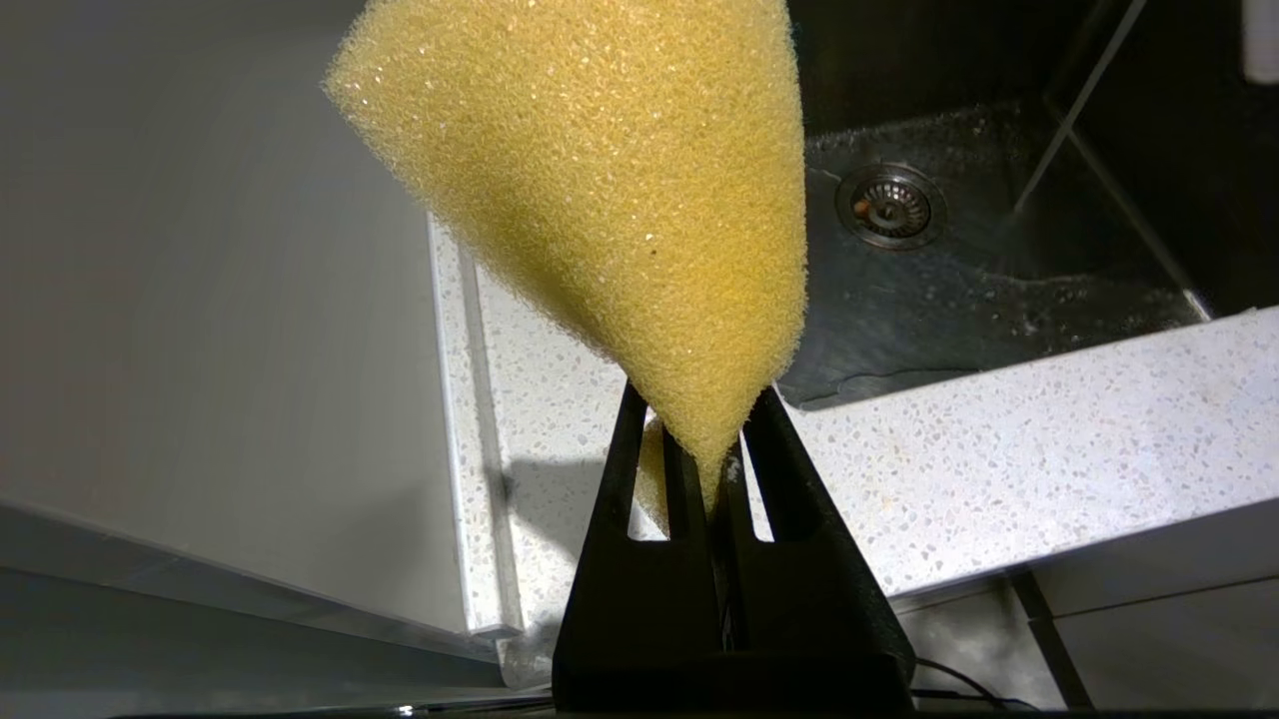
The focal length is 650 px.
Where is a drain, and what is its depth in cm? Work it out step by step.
Pixel: (890, 203)
Edges: (836, 207), (944, 207)
Apparent span = 944 - 836 = 108 px
True span ~ 11.5 cm
Distance from the camera = focal length * true span / apparent span = 650 * 11.5 / 108 = 69.2 cm
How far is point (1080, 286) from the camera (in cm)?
63.5
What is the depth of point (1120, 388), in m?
0.355
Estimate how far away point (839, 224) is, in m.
0.703
